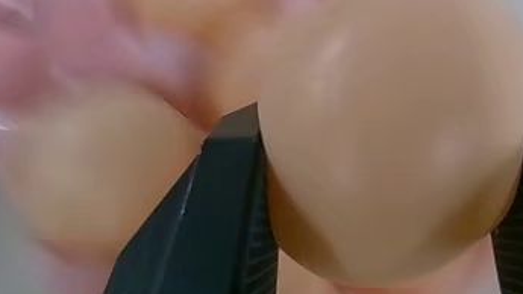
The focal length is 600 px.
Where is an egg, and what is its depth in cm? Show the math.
Location: (399, 91)
Edge pixels: (261, 92), (521, 164)
Apparent size = sqrt((521 - 261)**2 + (164 - 92)**2) = 270 px
True size ~ 3.4 cm
Depth = focal length * true size / apparent size = 600 * 3.4 / 270 = 7.6 cm
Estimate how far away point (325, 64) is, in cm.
7.4
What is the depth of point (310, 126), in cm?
7.2
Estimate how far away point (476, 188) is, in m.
0.07
